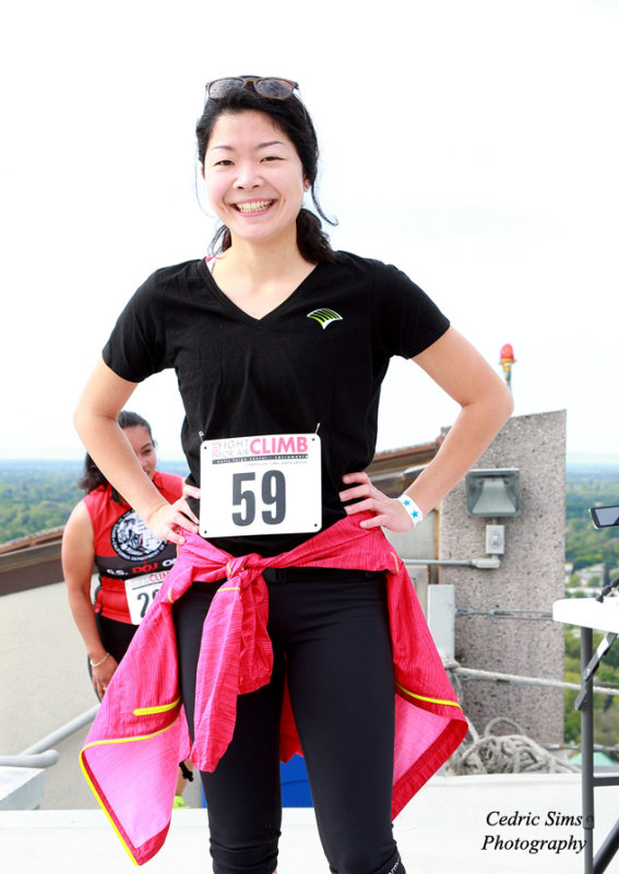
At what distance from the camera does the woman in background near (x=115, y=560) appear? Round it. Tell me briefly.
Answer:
Approximately 4.0 metres.
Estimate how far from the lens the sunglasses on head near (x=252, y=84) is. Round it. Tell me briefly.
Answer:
About 2.2 metres from the camera.
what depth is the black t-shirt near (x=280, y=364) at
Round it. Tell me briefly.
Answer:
2.1 metres or so.
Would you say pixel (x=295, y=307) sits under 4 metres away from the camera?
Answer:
yes
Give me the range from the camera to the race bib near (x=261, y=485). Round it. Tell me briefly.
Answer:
Around 2.1 metres.
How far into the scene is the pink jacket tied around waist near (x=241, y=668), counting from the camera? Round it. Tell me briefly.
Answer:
Around 2.1 metres.
